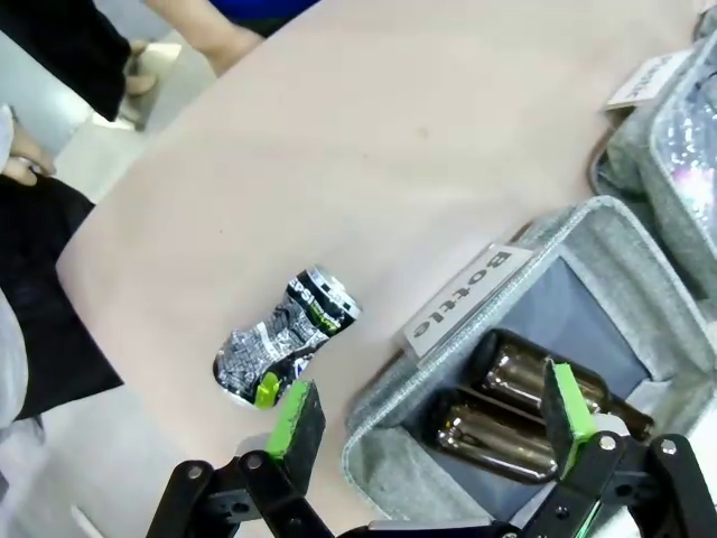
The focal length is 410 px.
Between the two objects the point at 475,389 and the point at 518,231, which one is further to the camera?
the point at 518,231

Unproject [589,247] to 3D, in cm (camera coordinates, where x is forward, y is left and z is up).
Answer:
(31.6, -20.2, 2.5)

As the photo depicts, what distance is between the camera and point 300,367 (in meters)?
0.332

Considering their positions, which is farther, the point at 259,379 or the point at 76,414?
the point at 76,414

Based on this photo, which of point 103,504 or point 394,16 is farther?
point 103,504

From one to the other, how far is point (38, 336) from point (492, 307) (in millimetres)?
405

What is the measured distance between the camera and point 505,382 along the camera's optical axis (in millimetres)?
289

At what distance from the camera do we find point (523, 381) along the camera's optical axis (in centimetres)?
28.9

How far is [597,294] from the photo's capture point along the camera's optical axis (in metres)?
0.330

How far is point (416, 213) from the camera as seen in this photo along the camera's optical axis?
1.156 ft

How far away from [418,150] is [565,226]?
0.502 ft

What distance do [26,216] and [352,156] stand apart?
0.382 metres

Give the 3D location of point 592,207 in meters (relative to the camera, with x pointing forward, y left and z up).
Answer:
(0.261, -0.170, 0.049)

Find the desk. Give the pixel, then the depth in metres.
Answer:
(337,147), 0.359 metres

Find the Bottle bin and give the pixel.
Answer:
[387,392]

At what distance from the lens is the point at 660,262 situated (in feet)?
0.839

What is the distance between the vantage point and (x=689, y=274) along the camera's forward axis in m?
0.291

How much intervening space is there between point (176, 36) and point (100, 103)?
0.464 m

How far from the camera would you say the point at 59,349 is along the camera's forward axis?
1.105 feet

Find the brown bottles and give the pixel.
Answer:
[504,430]

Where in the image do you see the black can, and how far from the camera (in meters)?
(286, 337), 0.306 meters
